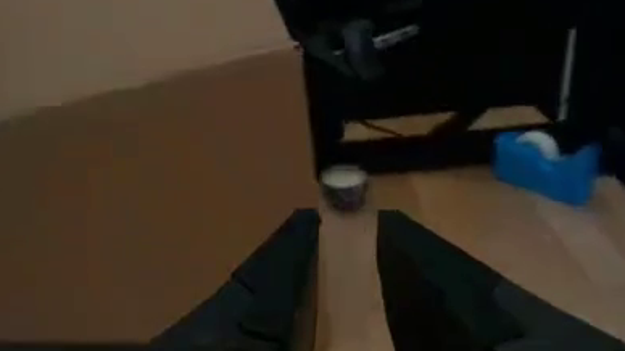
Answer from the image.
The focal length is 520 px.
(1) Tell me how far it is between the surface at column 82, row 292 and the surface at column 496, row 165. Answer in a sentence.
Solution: As the crow flies, the surface at column 82, row 292 to the surface at column 496, row 165 is 53 cm.
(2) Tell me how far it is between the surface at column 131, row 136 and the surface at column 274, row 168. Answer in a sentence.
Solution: As the crow flies, the surface at column 131, row 136 to the surface at column 274, row 168 is 10 cm.
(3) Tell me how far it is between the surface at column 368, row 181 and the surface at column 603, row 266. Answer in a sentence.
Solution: As the crow flies, the surface at column 368, row 181 to the surface at column 603, row 266 is 28 cm.
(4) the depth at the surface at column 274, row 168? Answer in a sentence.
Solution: The camera is separated from the surface at column 274, row 168 by 36 cm.
